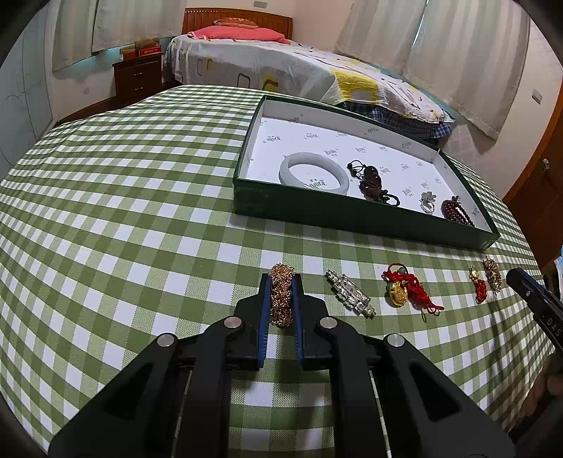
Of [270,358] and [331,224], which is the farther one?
[331,224]

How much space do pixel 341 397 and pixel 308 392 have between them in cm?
6.8

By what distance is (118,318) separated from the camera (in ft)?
0.311

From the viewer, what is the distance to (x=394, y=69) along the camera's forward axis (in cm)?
127.6

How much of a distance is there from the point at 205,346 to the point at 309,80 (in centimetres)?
61.4

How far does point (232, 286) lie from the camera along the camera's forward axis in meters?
0.127

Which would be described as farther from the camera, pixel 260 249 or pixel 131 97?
pixel 131 97

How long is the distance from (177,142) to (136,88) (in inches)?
76.84

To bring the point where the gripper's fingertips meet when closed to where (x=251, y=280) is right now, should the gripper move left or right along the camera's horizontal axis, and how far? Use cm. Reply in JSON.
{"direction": "left", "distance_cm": 1.9}

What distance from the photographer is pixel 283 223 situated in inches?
6.60

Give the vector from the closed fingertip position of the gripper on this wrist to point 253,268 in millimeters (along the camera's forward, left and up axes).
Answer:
(7, 19, 8)

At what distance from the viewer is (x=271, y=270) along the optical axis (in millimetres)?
136

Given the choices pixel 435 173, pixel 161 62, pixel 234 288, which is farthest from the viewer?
pixel 161 62

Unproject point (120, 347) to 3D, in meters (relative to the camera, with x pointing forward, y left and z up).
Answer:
(0.085, 0.093, -0.069)

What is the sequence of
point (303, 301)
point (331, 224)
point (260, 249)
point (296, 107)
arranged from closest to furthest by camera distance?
point (303, 301), point (260, 249), point (331, 224), point (296, 107)

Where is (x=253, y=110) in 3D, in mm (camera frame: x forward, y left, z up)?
(322, 48, 195)

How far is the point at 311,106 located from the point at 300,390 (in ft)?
1.077

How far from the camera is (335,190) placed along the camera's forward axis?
19.7 centimetres

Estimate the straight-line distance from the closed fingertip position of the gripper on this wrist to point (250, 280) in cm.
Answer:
2.0

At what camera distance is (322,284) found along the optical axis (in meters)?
0.139

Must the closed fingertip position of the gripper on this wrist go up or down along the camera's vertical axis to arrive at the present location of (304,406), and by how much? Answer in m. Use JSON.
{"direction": "down", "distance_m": 0.061}

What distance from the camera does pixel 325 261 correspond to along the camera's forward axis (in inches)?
5.98

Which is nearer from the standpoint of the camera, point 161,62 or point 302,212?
point 302,212

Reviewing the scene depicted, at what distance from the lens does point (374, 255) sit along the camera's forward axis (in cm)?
16.4

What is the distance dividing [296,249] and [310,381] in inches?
3.53

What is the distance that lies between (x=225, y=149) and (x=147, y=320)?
0.608ft

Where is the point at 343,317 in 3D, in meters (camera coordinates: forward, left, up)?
(0.126, -0.039, -0.058)
